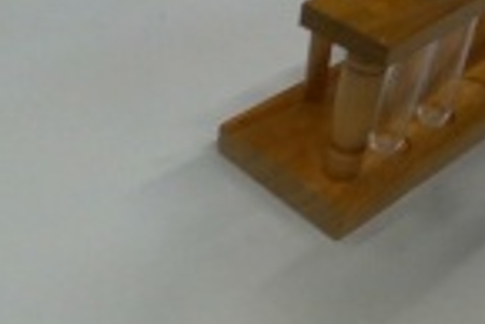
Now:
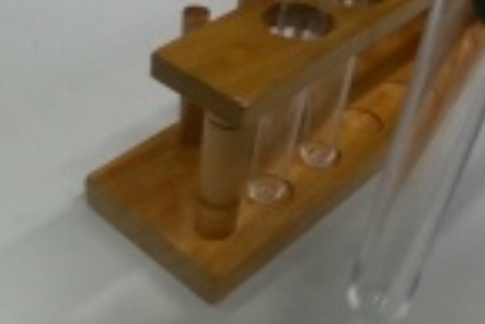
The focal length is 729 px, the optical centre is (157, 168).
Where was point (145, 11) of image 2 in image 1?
out of view
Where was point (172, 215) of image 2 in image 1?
[301, 160]
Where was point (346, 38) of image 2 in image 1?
out of view
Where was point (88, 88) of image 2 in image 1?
[212, 54]
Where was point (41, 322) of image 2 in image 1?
[182, 246]
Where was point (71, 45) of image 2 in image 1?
[194, 17]
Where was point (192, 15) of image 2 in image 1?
out of view
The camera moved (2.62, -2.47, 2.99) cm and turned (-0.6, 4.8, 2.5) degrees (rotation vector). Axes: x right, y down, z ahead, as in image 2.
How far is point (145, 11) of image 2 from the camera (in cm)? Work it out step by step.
Match in image 1: out of view, so can't triangulate
Depth ~ 38.9 cm
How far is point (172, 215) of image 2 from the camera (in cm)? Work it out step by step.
Match in image 1: (301, 160)
Lens distortion: small
Without the rotation = (301, 160) rotated by (0.6, -4.8, -2.5) degrees = (238, 148)
Parallax in y = 148 - 215 = -67 px
Pixels from centre = 148 - 168 = -20 px
Depth = (focal length * move down - pixels from centre * move ahead) / parallax = (729 * (-2.47) - (-20) * 2.99) / (-67) = (-1800.63 - (-59.8)) / (-67) = -1740.83 / (-67) = 26.0 cm
